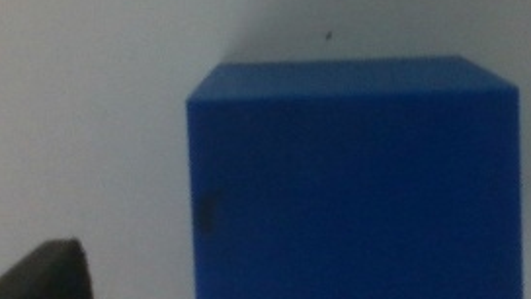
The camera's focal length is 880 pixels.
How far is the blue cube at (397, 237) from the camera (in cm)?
13.8
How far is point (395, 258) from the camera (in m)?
0.136
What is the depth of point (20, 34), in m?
0.175
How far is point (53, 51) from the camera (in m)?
0.176
